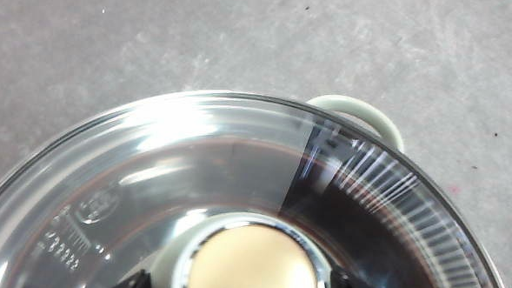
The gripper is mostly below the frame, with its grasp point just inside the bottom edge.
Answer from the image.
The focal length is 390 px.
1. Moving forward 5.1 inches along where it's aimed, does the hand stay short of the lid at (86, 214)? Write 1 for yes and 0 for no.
0
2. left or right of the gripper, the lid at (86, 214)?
left
